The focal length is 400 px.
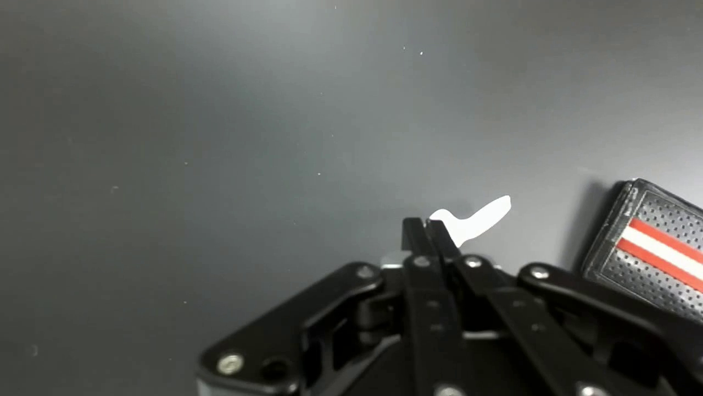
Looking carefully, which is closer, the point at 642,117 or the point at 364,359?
the point at 364,359

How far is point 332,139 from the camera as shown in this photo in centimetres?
33.9

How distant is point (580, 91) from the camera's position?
341 mm

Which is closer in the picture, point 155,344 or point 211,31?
point 155,344

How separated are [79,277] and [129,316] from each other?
5.3 cm

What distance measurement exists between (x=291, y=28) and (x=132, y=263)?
24.0cm

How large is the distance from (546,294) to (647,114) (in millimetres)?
310

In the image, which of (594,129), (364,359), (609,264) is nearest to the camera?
(364,359)

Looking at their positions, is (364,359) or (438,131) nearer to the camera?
(364,359)

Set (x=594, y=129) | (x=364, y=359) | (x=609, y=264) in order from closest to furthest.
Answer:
(x=364, y=359) → (x=609, y=264) → (x=594, y=129)

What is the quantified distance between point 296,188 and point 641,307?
0.262 metres

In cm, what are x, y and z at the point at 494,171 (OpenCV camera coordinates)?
(11.6, -2.4, 33.3)

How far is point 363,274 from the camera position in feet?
0.389

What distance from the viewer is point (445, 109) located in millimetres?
341

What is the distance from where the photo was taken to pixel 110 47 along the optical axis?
35.5 cm

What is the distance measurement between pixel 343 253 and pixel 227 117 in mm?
152

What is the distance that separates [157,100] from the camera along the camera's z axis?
1.137 feet

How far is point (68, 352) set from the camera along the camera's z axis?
0.317 metres

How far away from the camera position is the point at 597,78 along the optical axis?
1.123ft

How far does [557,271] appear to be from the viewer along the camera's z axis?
0.120 metres

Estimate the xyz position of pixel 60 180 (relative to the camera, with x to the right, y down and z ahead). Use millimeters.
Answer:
(-245, -17, 338)

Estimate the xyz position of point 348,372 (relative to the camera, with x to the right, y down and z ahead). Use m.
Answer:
(-0.002, 0.049, 0.116)

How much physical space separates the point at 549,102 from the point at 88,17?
410 mm
